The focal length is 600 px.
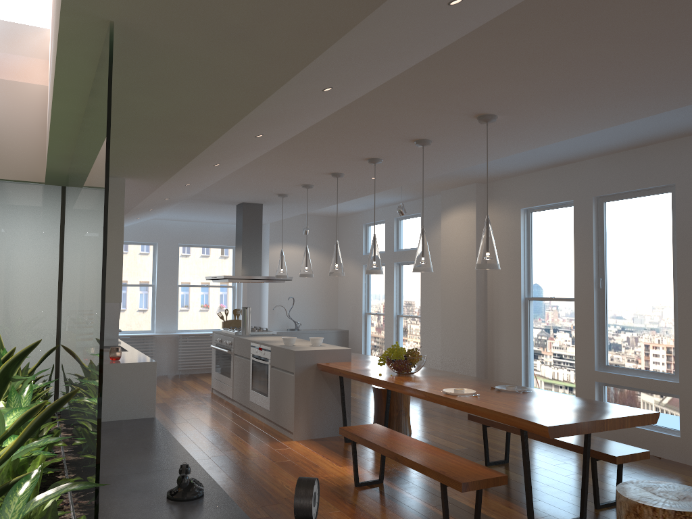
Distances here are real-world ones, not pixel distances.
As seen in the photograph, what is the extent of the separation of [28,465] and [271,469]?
92.0 inches

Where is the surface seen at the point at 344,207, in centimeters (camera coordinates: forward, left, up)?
(936, 3, 82)

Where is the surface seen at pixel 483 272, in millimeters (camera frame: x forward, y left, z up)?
(7202, -1653, -150)

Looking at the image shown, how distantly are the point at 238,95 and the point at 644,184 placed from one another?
410cm

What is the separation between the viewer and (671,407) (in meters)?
5.13

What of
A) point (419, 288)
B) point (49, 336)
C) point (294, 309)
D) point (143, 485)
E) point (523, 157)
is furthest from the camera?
point (294, 309)

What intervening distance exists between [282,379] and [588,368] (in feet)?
9.73

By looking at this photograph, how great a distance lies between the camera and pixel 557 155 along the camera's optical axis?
571 cm

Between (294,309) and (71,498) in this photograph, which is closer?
(71,498)

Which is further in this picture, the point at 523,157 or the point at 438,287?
the point at 438,287

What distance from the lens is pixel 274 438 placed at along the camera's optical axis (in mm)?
5621

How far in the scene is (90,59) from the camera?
231 centimetres

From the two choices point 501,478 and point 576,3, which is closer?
point 576,3

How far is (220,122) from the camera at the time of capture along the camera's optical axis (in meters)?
3.15

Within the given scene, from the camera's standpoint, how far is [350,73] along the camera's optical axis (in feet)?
8.99

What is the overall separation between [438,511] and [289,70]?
2849mm

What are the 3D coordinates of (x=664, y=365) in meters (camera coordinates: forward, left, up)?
(5.19, -2.76, -0.92)

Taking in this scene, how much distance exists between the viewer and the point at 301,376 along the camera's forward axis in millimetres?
5606

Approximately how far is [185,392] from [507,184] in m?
4.98

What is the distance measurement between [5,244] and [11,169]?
61 centimetres

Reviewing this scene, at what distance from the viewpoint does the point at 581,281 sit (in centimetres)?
592

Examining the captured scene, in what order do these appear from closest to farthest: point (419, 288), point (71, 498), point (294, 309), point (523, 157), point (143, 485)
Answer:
1. point (71, 498)
2. point (143, 485)
3. point (523, 157)
4. point (419, 288)
5. point (294, 309)

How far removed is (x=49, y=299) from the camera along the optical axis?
16.6 feet
